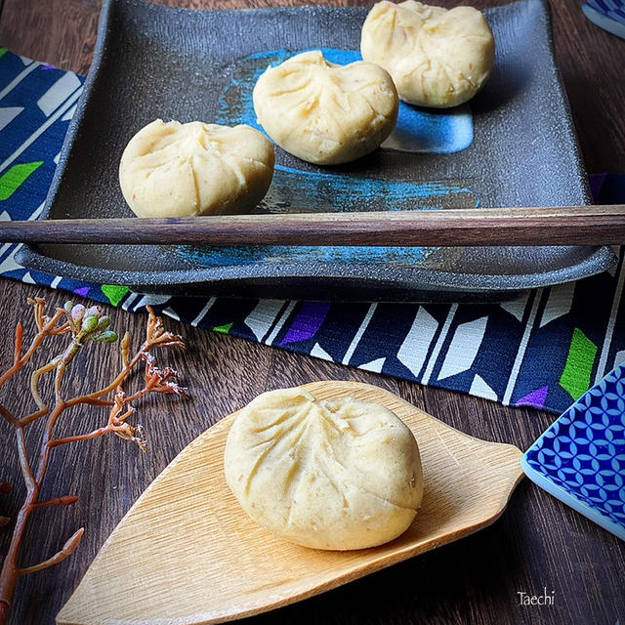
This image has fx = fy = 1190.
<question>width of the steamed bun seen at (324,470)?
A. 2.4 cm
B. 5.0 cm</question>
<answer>B</answer>
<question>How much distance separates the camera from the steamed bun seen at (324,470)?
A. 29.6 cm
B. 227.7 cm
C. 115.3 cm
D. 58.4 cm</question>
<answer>A</answer>
